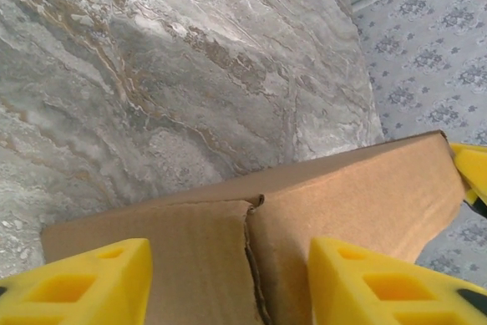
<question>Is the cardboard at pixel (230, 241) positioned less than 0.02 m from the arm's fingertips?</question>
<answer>Yep.</answer>
